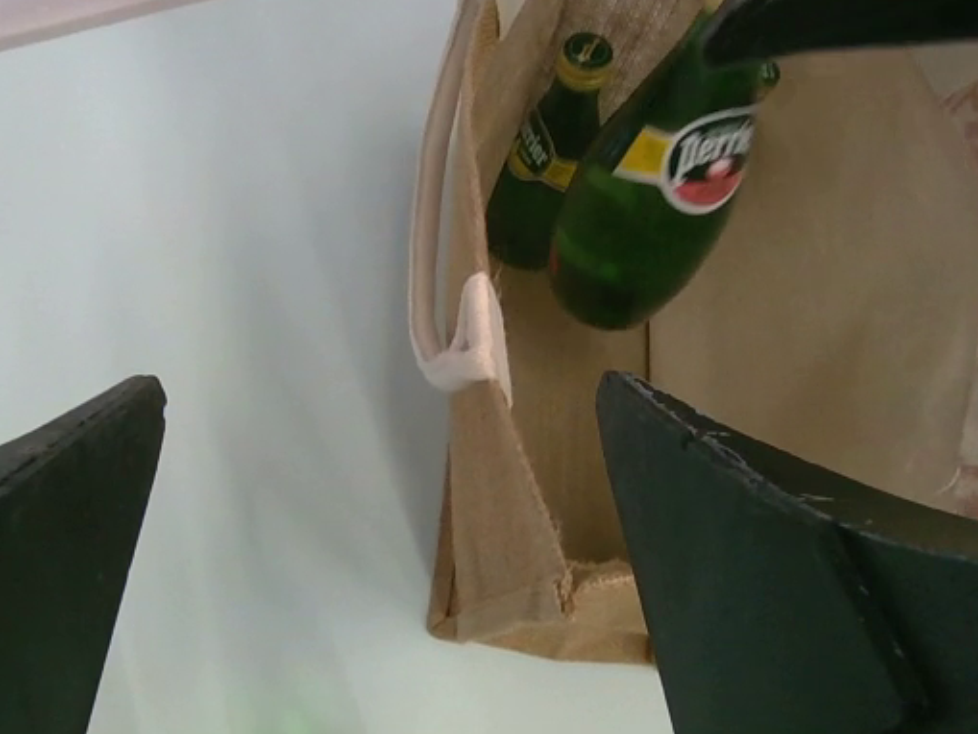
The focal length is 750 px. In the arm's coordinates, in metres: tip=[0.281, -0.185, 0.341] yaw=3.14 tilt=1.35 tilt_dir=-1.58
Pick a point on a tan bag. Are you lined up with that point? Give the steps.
Tan bag: at (831, 331)
Going straight down, the gripper lands at: (372, 583)
Offset right in the image: about 0.230 m
Offset up in the image: about 0.104 m
Image right, in the arm's axes = (cos(yaw), sin(yaw)) = (cos(3.14), sin(3.14)) = (-1.000, 0.002)
Image up, in the arm's axes = (-sin(yaw), cos(yaw)) = (-0.002, -1.000)
Move = offset right * image right + offset up * image up = 0.230 * (-1.000, 0.002) + 0.104 * (-0.002, -1.000) = (-0.230, -0.104) m
Goal = tip + move = (0.281, -0.185) + (-0.230, -0.104) = (0.051, -0.289) m
Distance to move = sqrt((-0.230)^2 + (-0.104)^2) = 0.252 m
Lined up (within 0.02 m)? 0.252 >= 0.02, so no
